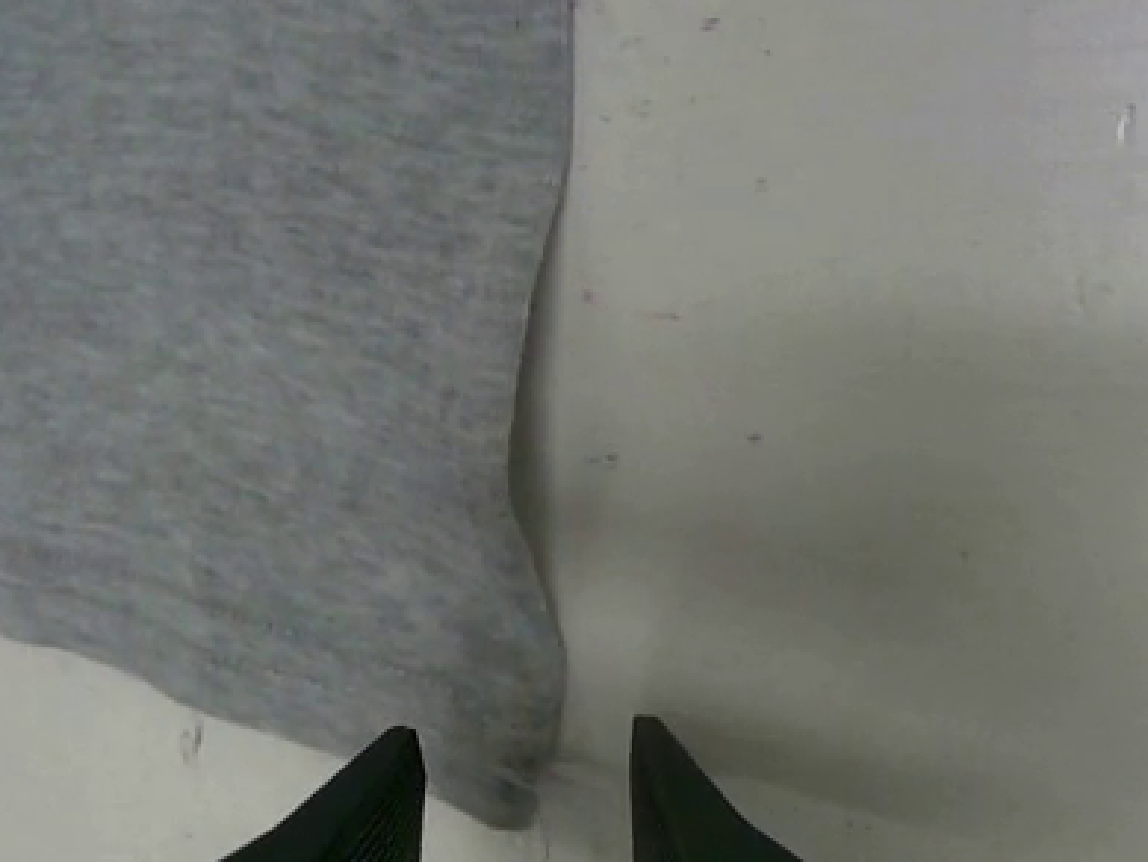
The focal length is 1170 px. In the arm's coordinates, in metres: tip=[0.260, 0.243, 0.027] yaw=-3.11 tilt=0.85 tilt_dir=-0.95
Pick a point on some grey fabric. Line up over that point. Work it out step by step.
Grey fabric: pixel (146, 264)
Where the gripper would land: (564, 728)
Gap right in the picture ≈ -0.073 m
Gap up in the picture ≈ 0.065 m
Picture right, in the arm's axes = (cos(yaw), sin(yaw)) = (cos(-3.11), sin(-3.11)) = (-1.000, -0.032)
Picture up, in the arm's axes = (-sin(yaw), cos(yaw)) = (0.032, -1.000)
Move = gap right · picture right + gap up · picture up = -0.073 · (-1.000, -0.032) + 0.065 · (0.032, -1.000) = (0.075, -0.063) m
Goal = tip + move = (0.260, 0.243) + (0.075, -0.063) = (0.335, 0.180) m
Distance to move = √(0.075² + (-0.063)²) = 0.098 m
Already lined up (within 0.02 m)? 0.098 ≥ 0.02, so no
